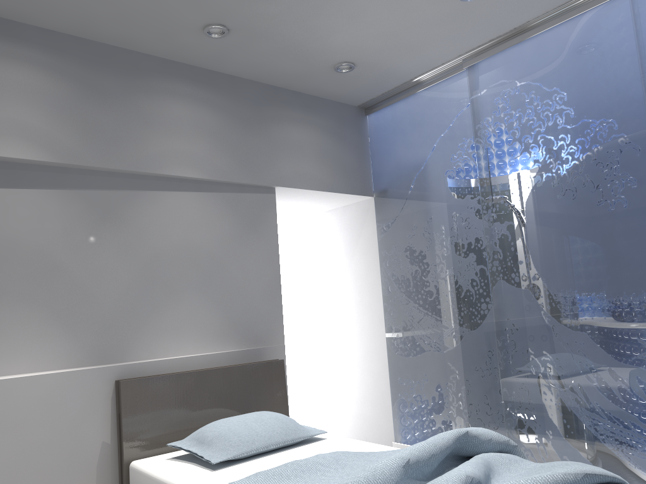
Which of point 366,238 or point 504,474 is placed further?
point 366,238

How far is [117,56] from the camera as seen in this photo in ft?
10.9

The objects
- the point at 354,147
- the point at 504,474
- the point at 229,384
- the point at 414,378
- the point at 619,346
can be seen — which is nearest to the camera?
the point at 504,474

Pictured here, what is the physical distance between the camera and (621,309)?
2.98 m

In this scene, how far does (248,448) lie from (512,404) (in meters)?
1.73

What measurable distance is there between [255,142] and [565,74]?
2.00m

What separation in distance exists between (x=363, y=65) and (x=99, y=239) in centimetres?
205

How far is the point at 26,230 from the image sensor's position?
2935 mm

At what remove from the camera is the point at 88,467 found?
2817 mm

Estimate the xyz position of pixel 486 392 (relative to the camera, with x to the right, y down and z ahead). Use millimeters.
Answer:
(1065, 982, 3653)

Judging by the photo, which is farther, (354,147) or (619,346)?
(354,147)

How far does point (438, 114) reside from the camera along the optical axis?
4.01 metres

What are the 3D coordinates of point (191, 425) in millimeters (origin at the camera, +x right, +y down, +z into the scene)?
(-728, 1014, 3096)

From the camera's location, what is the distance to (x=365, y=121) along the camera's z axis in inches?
182

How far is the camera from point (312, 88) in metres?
4.15

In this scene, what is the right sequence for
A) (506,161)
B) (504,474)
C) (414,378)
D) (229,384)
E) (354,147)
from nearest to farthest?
(504,474), (229,384), (506,161), (414,378), (354,147)

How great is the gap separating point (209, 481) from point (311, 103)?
2829 mm

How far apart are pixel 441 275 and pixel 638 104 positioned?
1.63 meters

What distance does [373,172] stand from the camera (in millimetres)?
4532

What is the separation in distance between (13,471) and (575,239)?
123 inches

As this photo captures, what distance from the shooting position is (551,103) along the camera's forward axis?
3311 mm

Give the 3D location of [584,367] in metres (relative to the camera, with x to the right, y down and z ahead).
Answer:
(1.46, 0.70, 3.12)
